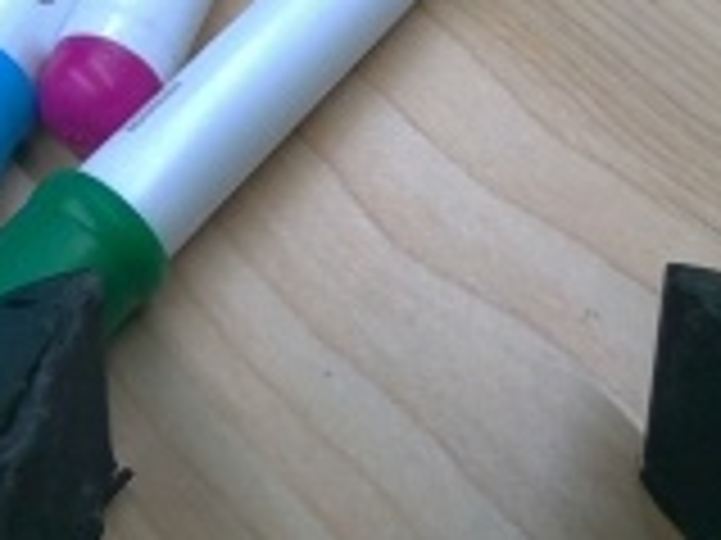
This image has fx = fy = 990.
(1) Depth-wise, which is further back, the spot at (156, 161) or the spot at (623, 88)?
Solution: the spot at (623, 88)
(2) I want to know how far the spot at (351, 456) is from the camera.
Solution: 109 mm
(3) what depth is the spot at (396, 387) at
Solution: 113 mm
(4) Say the depth of the spot at (646, 505).
Solution: 108 mm
(5) Tell me the distance from the viewpoint to the spot at (523, 238).
Solution: 124 mm
(6) For this image, determine the depth of the spot at (342, 251).
Solution: 122 mm
